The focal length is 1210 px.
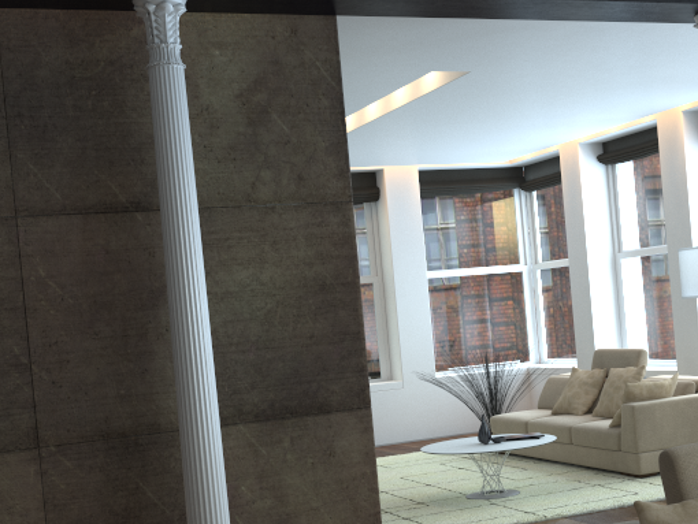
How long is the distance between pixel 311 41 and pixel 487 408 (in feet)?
22.8

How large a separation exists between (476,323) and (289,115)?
27.4ft

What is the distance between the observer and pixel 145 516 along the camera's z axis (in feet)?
18.1

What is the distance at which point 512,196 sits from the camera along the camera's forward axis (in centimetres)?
1421

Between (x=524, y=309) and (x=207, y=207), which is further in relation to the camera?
(x=524, y=309)

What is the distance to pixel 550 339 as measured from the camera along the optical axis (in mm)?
13871

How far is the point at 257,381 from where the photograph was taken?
18.8ft

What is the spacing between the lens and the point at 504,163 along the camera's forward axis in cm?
1380

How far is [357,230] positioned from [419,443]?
247 centimetres

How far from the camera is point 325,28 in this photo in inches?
234

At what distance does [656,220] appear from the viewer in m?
11.8

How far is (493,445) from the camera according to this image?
28.8 feet

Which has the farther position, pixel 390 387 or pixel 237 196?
pixel 390 387

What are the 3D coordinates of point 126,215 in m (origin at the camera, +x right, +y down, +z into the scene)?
(-0.99, -0.20, 5.59)

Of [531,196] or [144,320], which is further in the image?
[531,196]

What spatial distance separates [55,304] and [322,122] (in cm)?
151

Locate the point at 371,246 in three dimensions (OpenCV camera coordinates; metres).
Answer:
(0.26, -0.16, 13.59)

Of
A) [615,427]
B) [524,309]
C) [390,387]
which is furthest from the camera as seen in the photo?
[524,309]

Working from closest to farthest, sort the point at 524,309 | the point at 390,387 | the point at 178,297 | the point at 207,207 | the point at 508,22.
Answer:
1. the point at 178,297
2. the point at 207,207
3. the point at 508,22
4. the point at 390,387
5. the point at 524,309

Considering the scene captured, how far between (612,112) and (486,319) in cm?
409

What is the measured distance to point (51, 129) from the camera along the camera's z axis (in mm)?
5507

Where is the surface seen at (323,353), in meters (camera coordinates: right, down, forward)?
(-0.12, 0.44, 5.84)

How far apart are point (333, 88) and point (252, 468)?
186 centimetres
